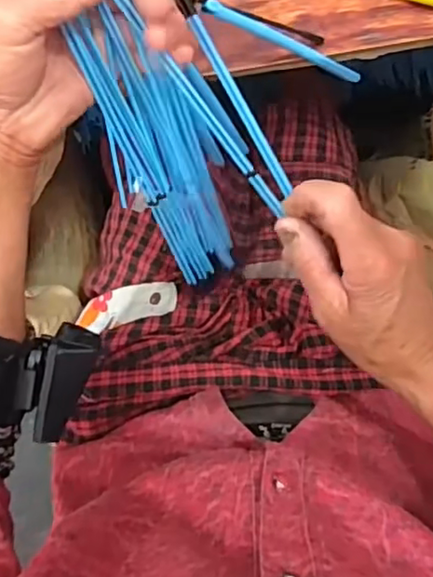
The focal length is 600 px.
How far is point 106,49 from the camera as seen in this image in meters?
0.320

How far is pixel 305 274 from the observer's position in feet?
1.193

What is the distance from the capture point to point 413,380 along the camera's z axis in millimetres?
357

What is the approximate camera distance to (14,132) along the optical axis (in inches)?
12.20

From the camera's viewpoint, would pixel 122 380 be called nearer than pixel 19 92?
No

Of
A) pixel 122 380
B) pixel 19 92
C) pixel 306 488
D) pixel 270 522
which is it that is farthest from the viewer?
pixel 122 380

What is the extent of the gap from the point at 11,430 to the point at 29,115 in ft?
0.626

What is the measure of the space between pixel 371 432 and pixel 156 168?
0.279 m

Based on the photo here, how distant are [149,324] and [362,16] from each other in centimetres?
31.6

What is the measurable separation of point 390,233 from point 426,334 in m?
0.066

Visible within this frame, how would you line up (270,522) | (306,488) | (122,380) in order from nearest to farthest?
(270,522) < (306,488) < (122,380)

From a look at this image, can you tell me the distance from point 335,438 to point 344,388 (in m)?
0.060

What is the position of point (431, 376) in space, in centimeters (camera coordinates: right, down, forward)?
(12.6, 5.0, 35.7)

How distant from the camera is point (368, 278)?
0.336m

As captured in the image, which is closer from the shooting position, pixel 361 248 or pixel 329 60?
pixel 361 248

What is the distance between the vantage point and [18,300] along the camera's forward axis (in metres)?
0.363

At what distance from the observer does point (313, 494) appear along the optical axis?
1.179 feet

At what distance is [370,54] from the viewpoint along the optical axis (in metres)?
0.390

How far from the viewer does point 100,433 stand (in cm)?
53.4

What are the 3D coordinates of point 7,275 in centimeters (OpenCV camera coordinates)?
(-11.8, -0.9, 35.0)

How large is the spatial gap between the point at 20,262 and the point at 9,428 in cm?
9.9

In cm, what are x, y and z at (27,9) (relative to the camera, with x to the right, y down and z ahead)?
(-8.5, -12.6, 26.1)
